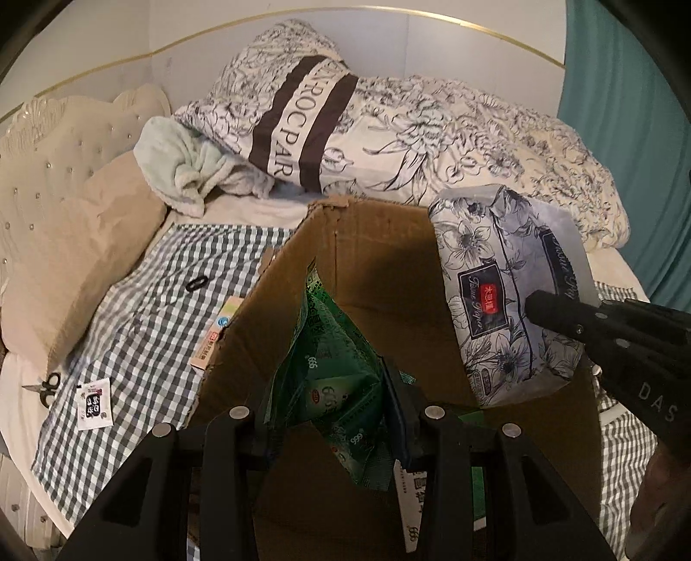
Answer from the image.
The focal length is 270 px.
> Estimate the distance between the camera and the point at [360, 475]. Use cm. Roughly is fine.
Approx. 9 centimetres
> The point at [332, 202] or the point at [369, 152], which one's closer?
The point at [332, 202]
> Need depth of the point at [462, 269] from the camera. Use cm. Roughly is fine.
Approx. 12 centimetres
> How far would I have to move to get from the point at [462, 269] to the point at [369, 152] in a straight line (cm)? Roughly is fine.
Approx. 34 centimetres
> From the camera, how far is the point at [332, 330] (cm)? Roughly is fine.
Approx. 10 centimetres
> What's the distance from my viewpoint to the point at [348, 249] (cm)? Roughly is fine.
Approx. 27 centimetres
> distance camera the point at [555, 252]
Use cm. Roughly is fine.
Approx. 10 centimetres
